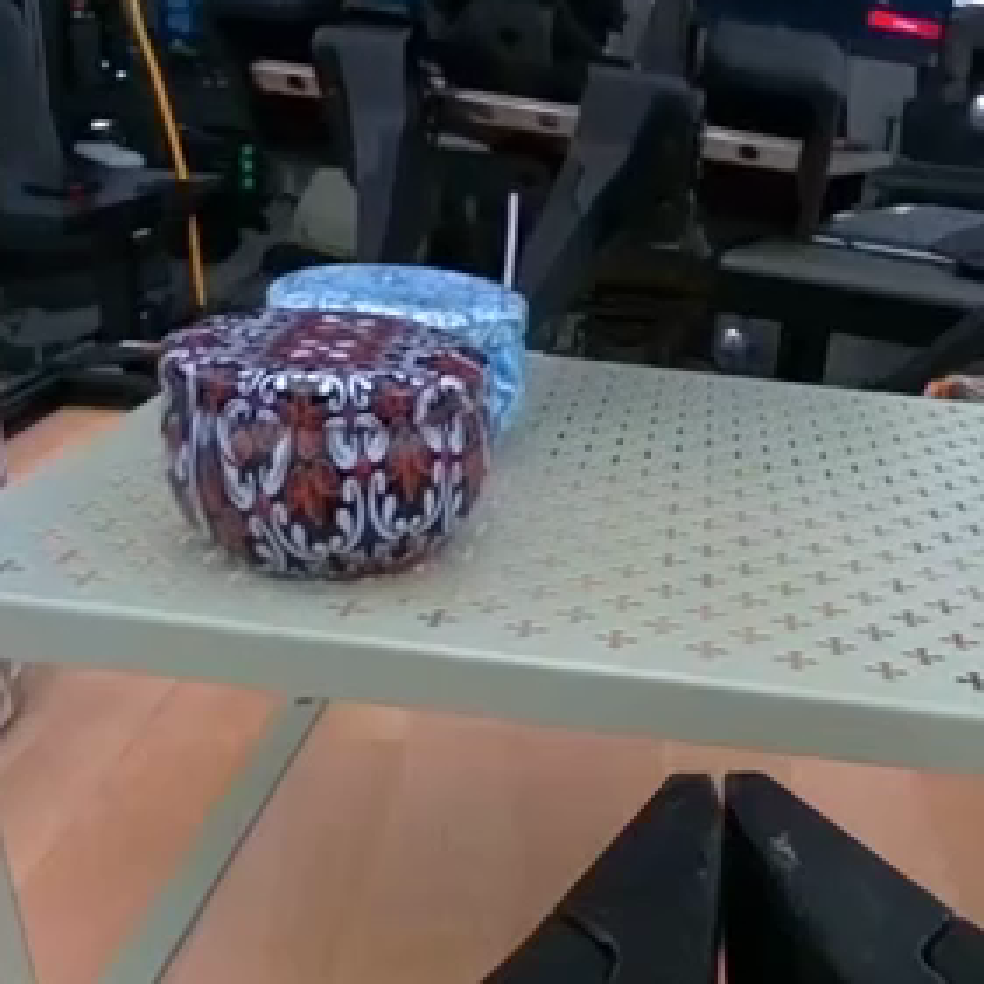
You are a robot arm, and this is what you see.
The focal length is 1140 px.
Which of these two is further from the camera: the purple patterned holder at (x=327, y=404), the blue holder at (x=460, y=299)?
blue holder

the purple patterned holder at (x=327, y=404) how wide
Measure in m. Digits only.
0.054

